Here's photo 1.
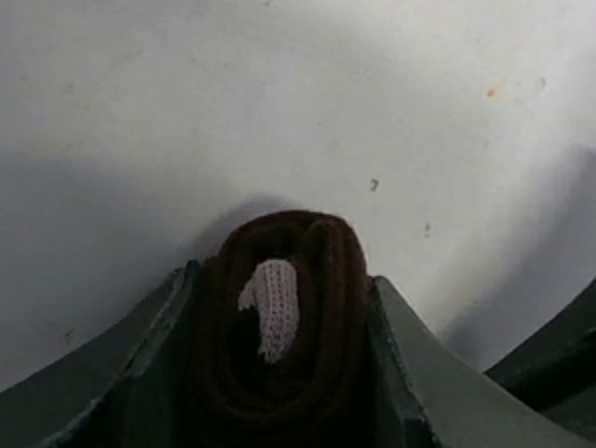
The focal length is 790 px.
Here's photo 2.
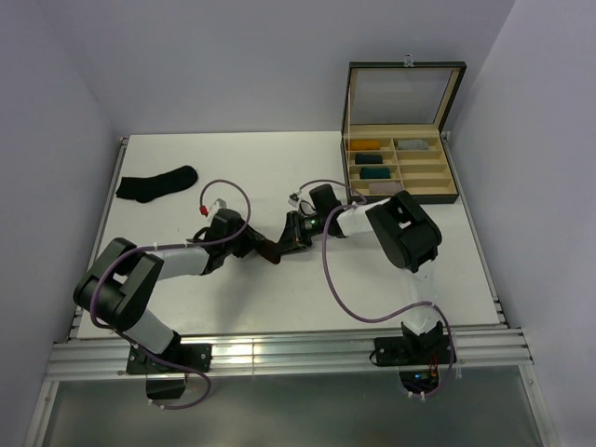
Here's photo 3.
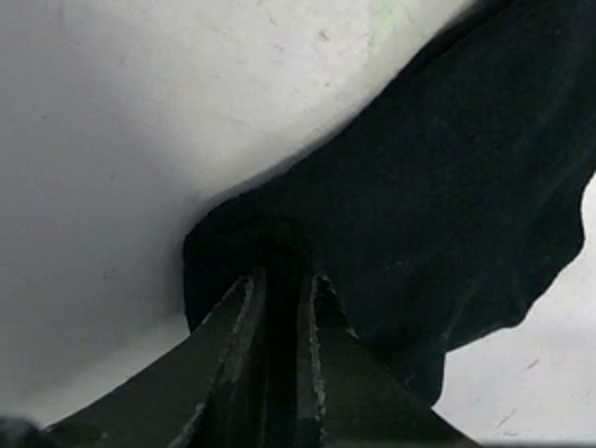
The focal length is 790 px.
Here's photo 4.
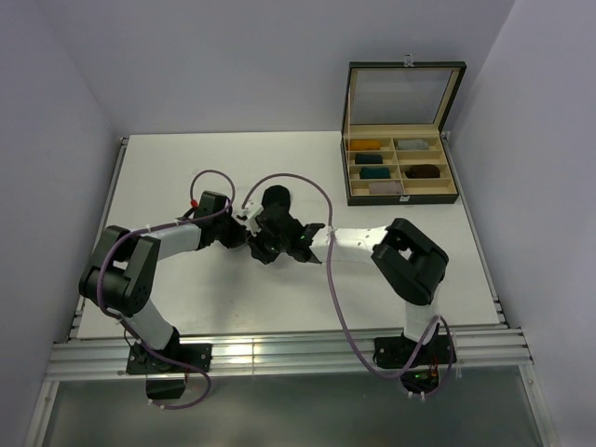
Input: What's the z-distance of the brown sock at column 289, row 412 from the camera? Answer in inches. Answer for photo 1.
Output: 5.1
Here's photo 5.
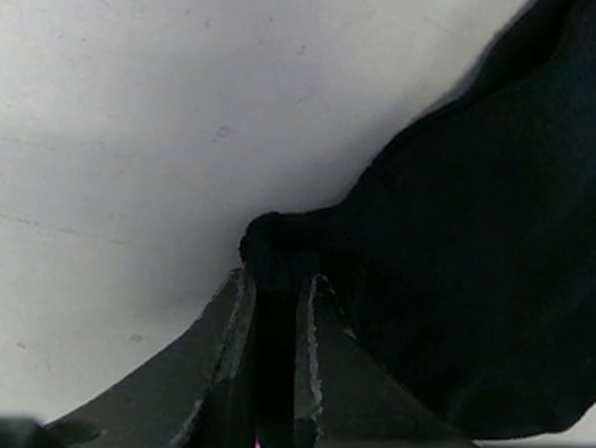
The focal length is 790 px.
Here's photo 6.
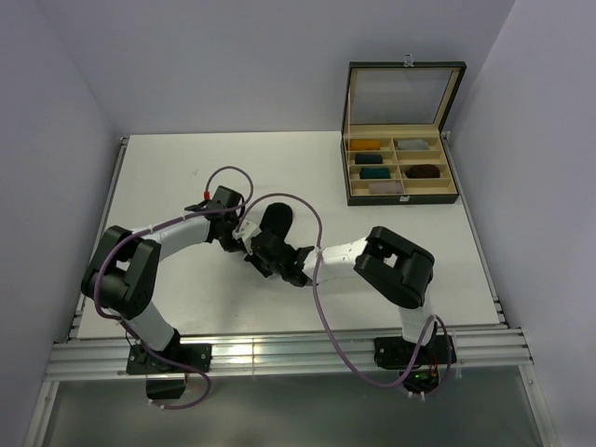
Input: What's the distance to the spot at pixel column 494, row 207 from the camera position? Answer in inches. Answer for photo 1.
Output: 8.4
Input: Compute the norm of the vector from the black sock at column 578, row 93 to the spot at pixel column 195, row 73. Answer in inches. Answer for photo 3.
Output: 4.0
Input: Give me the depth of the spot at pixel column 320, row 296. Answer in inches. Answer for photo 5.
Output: 5.1
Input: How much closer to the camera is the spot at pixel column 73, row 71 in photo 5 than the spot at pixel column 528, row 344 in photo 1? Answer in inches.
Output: 2.8
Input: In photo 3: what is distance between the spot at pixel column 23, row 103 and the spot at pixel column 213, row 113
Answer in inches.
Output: 1.3
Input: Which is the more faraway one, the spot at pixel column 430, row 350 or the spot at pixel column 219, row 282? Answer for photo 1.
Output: spot at pixel column 219, row 282
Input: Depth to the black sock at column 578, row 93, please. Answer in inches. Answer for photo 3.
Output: 7.2
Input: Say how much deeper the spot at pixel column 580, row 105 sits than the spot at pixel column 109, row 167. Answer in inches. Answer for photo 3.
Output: 2.3
